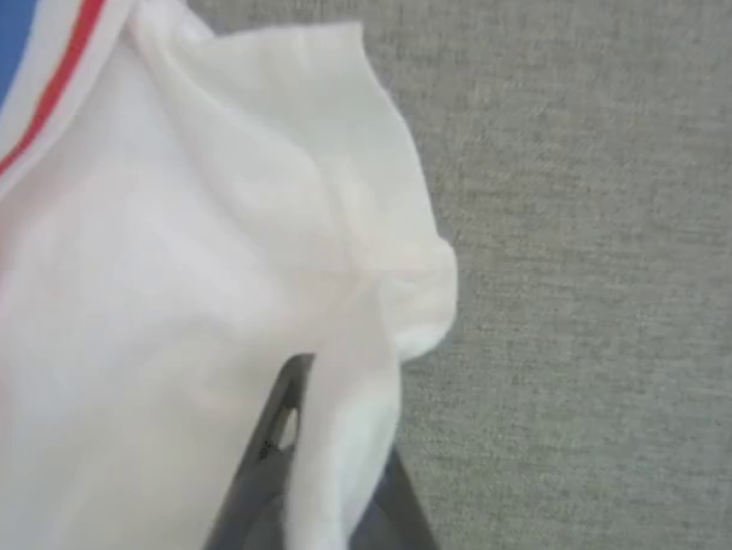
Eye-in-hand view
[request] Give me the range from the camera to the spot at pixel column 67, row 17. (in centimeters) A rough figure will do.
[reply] 10cm from the camera.
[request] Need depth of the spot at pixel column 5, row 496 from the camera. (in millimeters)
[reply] Roughly 109mm.
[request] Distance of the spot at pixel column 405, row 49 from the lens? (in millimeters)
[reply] I'd say 118mm.
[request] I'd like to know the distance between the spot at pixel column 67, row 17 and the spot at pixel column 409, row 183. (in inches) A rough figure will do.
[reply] Estimated: 3in.
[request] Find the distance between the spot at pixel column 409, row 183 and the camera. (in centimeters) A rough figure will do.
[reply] Roughly 11cm from the viewpoint.
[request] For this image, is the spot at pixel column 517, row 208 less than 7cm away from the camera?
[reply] No
